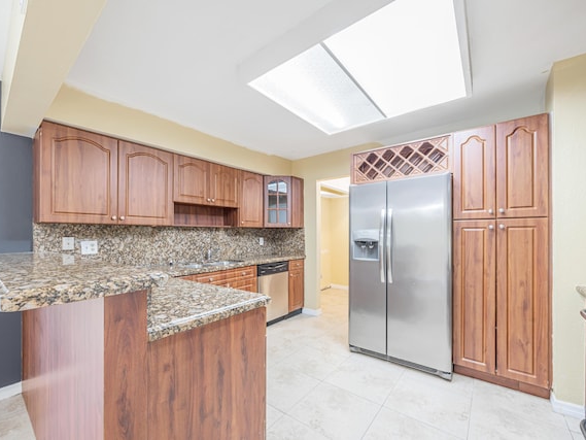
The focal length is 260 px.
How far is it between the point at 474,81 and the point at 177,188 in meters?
2.87

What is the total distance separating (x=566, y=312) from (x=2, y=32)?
4123 mm

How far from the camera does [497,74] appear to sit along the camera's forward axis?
2023mm

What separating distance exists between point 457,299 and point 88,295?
2.66m

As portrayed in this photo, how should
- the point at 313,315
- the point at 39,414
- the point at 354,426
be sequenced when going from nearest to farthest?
the point at 39,414
the point at 354,426
the point at 313,315

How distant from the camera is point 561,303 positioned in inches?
74.9

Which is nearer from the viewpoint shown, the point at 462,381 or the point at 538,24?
the point at 538,24

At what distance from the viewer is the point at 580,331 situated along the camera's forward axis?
6.04 feet

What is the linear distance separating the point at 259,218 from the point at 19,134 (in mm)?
2525

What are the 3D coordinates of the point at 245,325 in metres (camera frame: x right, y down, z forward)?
(-0.19, 0.42, 1.04)

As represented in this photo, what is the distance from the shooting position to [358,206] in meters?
2.74

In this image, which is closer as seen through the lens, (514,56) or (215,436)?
(215,436)

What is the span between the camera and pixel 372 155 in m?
2.79

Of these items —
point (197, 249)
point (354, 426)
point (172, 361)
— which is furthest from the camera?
point (197, 249)

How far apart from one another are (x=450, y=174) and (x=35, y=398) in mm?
3362

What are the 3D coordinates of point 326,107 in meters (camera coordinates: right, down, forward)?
(0.30, -1.02, 2.37)

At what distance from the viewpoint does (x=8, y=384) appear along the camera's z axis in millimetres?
1967

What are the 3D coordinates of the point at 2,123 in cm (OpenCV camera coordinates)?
(-213, -71, 181)

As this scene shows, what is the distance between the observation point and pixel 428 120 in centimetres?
276

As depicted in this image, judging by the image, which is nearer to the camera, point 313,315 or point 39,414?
point 39,414

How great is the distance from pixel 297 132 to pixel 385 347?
97.9 inches

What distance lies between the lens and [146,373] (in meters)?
0.74

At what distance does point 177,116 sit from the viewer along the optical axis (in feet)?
8.50
